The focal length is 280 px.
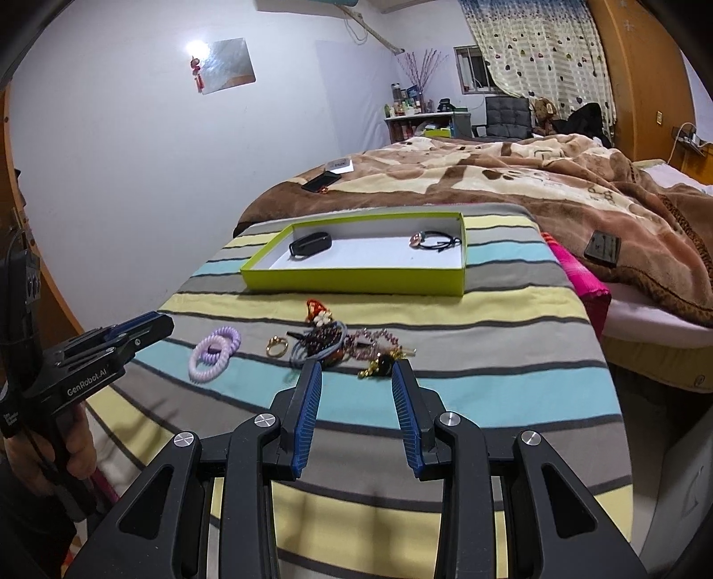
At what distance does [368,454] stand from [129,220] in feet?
5.28

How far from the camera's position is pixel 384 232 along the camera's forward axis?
40.1 centimetres

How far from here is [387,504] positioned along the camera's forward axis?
0.408ft

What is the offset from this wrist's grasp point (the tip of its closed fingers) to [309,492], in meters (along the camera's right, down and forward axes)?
(-0.029, 0.083, 0.009)

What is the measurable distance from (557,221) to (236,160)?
166.8 cm

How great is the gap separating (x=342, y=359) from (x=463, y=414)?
110 millimetres

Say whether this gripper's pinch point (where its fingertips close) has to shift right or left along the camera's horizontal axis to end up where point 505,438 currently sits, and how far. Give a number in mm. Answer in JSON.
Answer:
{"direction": "right", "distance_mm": 46}

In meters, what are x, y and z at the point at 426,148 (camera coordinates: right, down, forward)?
(0.395, -0.831, 1.305)

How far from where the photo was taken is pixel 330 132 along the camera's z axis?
6.163 feet

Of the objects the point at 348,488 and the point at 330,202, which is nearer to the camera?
the point at 348,488

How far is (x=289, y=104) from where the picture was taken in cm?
153.7

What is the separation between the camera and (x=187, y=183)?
1251 millimetres

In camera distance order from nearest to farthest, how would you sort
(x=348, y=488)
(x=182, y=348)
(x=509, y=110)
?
(x=348, y=488), (x=182, y=348), (x=509, y=110)

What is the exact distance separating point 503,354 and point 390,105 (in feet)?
9.43

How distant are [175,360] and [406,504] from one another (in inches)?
11.29

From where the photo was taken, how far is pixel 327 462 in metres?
0.15

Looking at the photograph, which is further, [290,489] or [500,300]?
[500,300]

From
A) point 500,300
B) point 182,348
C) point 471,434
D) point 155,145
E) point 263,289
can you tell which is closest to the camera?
point 471,434

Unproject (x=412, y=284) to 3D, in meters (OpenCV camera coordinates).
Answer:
(0.058, -0.015, 0.268)

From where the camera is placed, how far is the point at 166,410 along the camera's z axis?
208 mm

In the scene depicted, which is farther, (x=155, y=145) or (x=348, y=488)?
(x=155, y=145)

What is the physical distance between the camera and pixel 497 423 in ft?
0.49

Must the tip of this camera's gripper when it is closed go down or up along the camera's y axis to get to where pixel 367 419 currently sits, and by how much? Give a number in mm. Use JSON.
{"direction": "down", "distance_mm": 47}

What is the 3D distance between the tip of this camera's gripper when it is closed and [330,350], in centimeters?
9.7

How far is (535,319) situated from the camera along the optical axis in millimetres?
208

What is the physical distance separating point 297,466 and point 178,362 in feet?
0.91

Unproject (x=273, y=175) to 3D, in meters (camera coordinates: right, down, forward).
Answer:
(-0.547, -0.834, 1.657)
